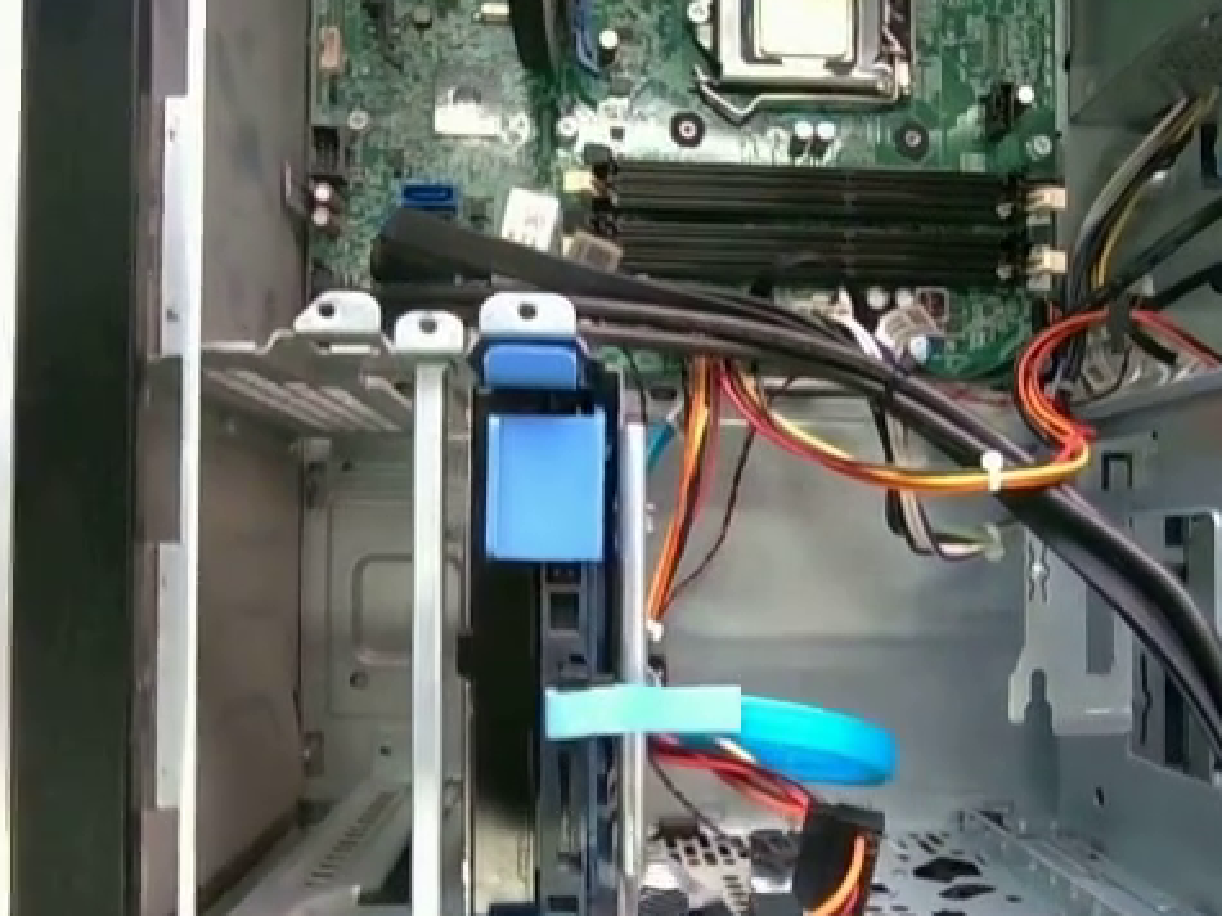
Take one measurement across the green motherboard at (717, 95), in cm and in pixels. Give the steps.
Real size ≈ 24.6 cm
Endpoints: (312, 95), (1053, 95)
Size in pixels = 1053 - 312 = 741 px
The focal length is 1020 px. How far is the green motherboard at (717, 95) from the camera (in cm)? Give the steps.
Distance = focal length * real size / size in pixels = 1020 * 24.6 / 741 = 33.9 cm
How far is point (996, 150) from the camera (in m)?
0.340
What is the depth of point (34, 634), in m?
0.163
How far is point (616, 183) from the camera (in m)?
0.323
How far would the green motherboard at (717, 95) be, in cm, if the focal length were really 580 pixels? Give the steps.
Distance = focal length * real size / size in pixels = 580 * 24.6 / 741 = 19.3 cm
